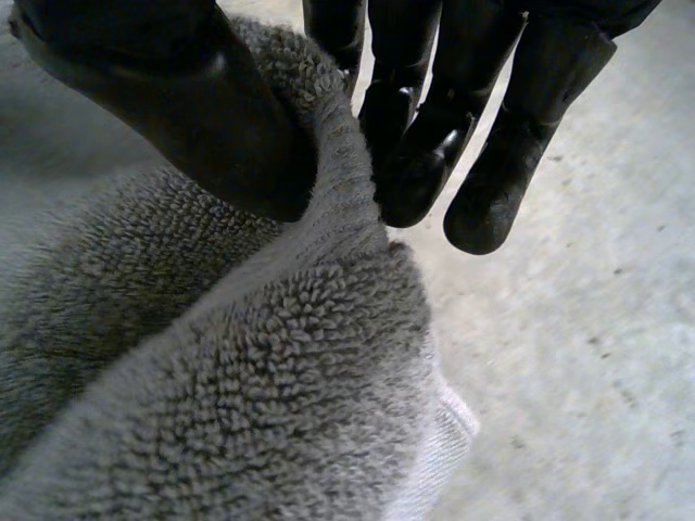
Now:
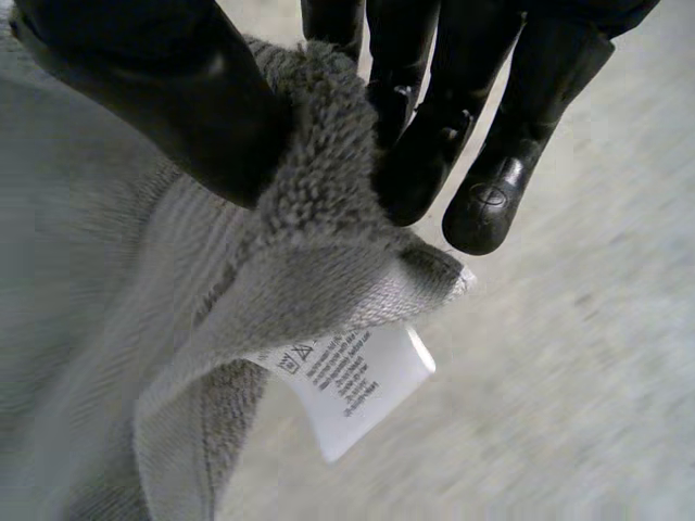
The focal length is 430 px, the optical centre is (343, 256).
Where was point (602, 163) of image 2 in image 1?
[590, 196]
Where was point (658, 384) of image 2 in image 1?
[689, 419]
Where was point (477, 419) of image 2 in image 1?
[508, 483]
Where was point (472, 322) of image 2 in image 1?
[488, 380]
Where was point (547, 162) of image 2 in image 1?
[537, 203]
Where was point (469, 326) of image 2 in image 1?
[485, 384]
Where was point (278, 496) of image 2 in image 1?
out of view
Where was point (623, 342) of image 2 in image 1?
[644, 378]
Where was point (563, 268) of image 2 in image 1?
[570, 309]
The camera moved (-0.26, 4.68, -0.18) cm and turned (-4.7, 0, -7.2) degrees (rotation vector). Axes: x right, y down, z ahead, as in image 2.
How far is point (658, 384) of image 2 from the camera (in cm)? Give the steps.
Same point in image 1: (689, 419)
Lens distortion: small
Without the rotation = (689, 419) rotated by (4.7, 0, 7.2) degrees = (658, 420)
Disparity in y = 420 - 384 = 36 px
Pixels from centre = 420 - 256 = 164 px
Depth = (focal length * move down - pixels from centre * move ahead) / disparity = (430 * 4.68 - 164 * (-0.18)) / 36 = (2012.4 - (-29.52)) / 36 = 2041.92 / 36 = 56.7 cm
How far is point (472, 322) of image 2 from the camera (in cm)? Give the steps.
Same point in image 1: (488, 380)
Lens distortion: small
Without the rotation = (488, 380) rotated by (4.7, 0, 7.2) degrees = (471, 359)
Disparity in y = 359 - 322 = 37 px
Pixels from centre = 359 - 256 = 103 px
Depth = (focal length * move down - pixels from centre * move ahead) / disparity = (430 * 4.68 - 103 * (-0.18)) / 37 = (2012.4 - (-18.54)) / 37 = 2030.94 / 37 = 54.9 cm
